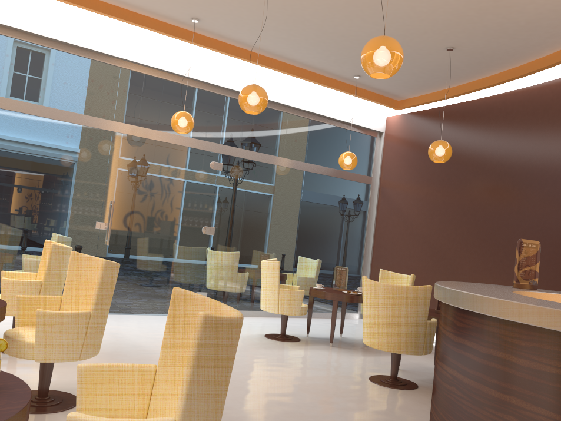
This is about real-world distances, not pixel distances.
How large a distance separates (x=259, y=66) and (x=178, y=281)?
11.4 feet

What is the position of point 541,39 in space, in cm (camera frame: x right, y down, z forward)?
(310, -204, 624)

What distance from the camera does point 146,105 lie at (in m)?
7.40

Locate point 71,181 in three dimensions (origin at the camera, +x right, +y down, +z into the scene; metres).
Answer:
(-2.75, -0.38, 6.86)

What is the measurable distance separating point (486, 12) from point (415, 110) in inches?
149

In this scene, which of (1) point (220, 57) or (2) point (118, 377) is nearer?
(2) point (118, 377)

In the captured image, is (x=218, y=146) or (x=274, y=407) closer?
(x=274, y=407)

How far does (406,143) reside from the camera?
9325mm

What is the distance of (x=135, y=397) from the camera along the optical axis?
7.24 ft

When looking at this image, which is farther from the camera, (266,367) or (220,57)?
(220,57)

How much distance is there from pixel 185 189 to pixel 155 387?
569cm

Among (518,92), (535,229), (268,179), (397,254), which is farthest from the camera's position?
(397,254)

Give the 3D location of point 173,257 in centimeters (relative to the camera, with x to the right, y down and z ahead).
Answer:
(-157, 68, 765)

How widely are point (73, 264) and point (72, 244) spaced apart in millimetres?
3154

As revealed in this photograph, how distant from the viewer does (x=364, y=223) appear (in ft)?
31.8

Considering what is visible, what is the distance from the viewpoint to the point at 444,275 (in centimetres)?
826

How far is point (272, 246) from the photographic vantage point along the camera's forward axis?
8.60m

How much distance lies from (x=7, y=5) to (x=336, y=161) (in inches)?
216

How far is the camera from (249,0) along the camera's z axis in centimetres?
606

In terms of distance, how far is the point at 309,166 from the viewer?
29.4 ft

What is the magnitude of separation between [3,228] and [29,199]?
0.46 m

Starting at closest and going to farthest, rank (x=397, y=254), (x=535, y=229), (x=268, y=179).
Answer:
(x=535, y=229)
(x=268, y=179)
(x=397, y=254)

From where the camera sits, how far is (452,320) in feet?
10.6
